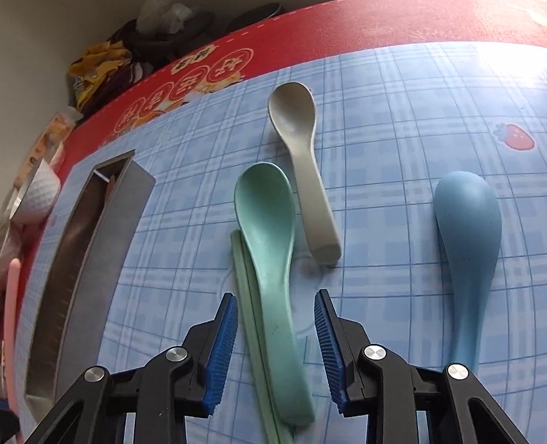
What's the camera depth reading for the spot at [337, 45]? Report lengths in millimetres. Reply in plain English.
Answer: It's 246 mm away.
So how far away from us is the spot at [260, 321] in this picture? Report lengths in millimetres. Reply in plain English.
Answer: Its depth is about 138 mm.
How much greater is the camera distance to the spot at [161, 123] than to the spot at [378, 123]? Report lengths in millimetres. Reply in plain English.
Answer: Close to 151 mm.
The spot at [39, 234] to the spot at [337, 45], how far? Report lengths in millimetres. Reply in plain English.
Answer: approx 598 mm
Give me the direct distance from the spot at [378, 123] to the spot at [161, 123]. Report lengths in millimetres. Reply in plain English.
Answer: Roughly 271 mm in a straight line.
what depth is the spot at [384, 214] at
Report lengths in millimetres. Reply in plain English.
Answer: The depth is 142 mm.
Has the spot at [39, 234] got more than 200 mm of space between it and the camera? True or false?
Answer: true
